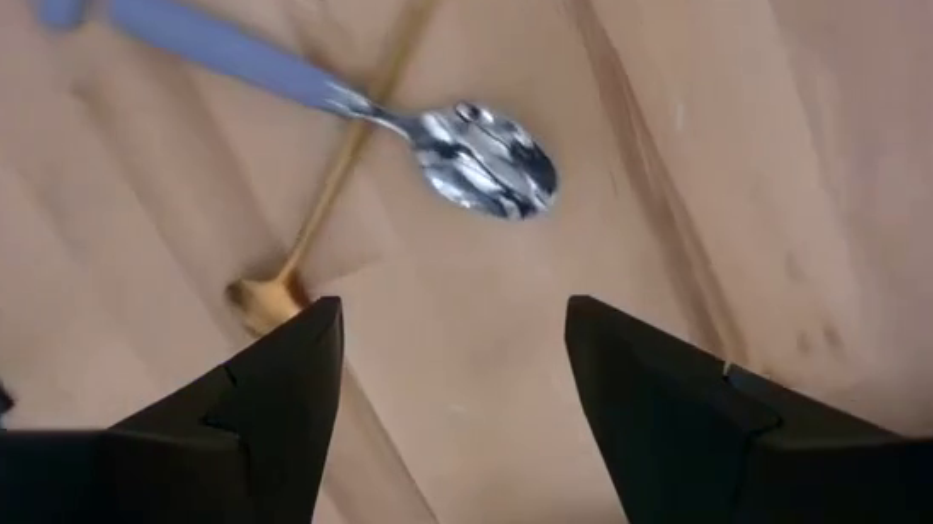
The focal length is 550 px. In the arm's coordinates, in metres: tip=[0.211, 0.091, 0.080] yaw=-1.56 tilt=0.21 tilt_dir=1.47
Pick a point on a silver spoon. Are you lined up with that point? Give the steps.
Silver spoon: at (484, 159)
Where the gripper would land: (492, 189)
Error right in the picture ~ -0.004 m
Error up in the picture ~ 0.011 m
Picture right, in the arm's axes = (cos(yaw), sin(yaw)) = (cos(-1.56), sin(-1.56)) = (0.011, -1.000)
Picture up, in the arm's axes = (-sin(yaw), cos(yaw)) = (1.000, 0.011)
Move = error right * picture right + error up * picture up = -0.004 * (0.011, -1.000) + 0.011 * (1.000, 0.011) = (0.011, 0.004) m
Target = tip + move = (0.211, 0.091) + (0.011, 0.004) = (0.222, 0.095) m
Length of the move = sqrt(0.011**2 + 0.004**2) = 0.012 m
Lined up (within 0.02 m)? 0.012 < 0.02, so yes
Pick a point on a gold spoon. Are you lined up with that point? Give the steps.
Gold spoon: at (351, 152)
Where the gripper would land: (492, 189)
Error right in the picture ~ -0.052 m
Error up in the picture ~ 0.011 m
Picture right, in the arm's axes = (cos(yaw), sin(yaw)) = (cos(-1.56), sin(-1.56)) = (0.011, -1.000)
Picture up, in the arm's axes = (-sin(yaw), cos(yaw)) = (1.000, 0.011)
Move = error right * picture right + error up * picture up = -0.052 * (0.011, -1.000) + 0.011 * (1.000, 0.011) = (0.010, 0.052) m
Target = tip + move = (0.211, 0.091) + (0.010, 0.052) = (0.221, 0.143) m
Length of the move = sqrt(0.010**2 + 0.052**2) = 0.053 m
Lined up (within 0.02 m)? 0.053 >= 0.02, so no
